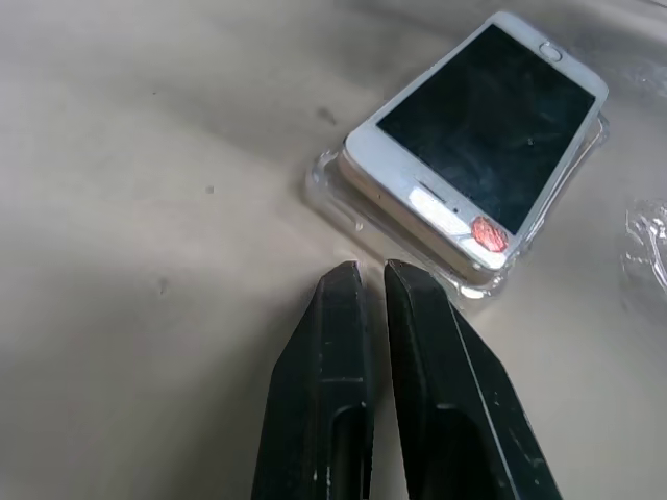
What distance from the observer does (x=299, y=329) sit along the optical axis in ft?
0.255

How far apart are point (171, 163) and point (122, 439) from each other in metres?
0.068

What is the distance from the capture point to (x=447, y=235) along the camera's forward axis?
0.104 meters

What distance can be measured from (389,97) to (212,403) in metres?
0.117

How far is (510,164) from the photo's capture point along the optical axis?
12.1 cm

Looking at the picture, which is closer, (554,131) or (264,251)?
(264,251)

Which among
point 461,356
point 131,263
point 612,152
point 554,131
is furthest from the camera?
point 612,152

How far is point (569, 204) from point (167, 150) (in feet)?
0.419

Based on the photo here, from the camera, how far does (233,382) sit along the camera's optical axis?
82 mm

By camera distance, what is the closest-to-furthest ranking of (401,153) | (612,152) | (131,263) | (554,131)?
(131,263) < (401,153) < (554,131) < (612,152)

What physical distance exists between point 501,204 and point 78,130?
11.6cm

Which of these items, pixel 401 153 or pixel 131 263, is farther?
pixel 401 153

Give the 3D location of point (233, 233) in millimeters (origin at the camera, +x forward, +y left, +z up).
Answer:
(102, 25, 4)

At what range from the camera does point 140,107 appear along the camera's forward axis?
118 millimetres

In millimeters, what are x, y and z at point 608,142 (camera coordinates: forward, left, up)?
(165, -111, 45)

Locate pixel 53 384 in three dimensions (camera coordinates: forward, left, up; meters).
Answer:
(0.074, 0.051, -0.024)

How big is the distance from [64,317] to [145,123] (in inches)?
2.36

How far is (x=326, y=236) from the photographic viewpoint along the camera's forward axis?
10.8 cm

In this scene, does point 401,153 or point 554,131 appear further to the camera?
point 554,131

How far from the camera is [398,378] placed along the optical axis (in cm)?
7.6

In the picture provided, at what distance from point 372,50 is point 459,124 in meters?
0.059

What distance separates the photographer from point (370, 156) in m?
0.110

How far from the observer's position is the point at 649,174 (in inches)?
6.24
